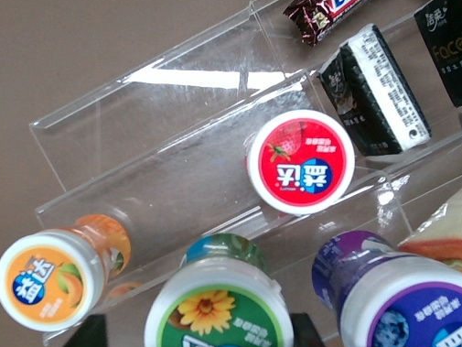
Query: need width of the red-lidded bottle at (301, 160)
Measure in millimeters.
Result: 55 millimeters
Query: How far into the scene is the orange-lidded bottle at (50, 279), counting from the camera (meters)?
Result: 0.188 meters
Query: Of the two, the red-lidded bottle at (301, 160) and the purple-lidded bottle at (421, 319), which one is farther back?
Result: the red-lidded bottle
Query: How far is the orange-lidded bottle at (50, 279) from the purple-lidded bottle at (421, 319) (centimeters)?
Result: 17.5 centimeters
